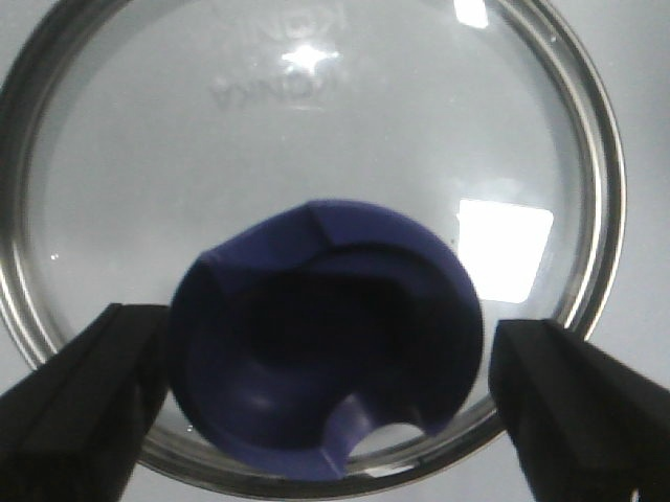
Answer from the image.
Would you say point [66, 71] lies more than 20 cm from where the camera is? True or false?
False
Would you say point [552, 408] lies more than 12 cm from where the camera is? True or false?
False
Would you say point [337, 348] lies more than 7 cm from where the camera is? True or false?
True
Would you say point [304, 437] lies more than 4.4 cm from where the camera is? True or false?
True
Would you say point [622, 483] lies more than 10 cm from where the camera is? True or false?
False
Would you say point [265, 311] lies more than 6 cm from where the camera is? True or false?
True
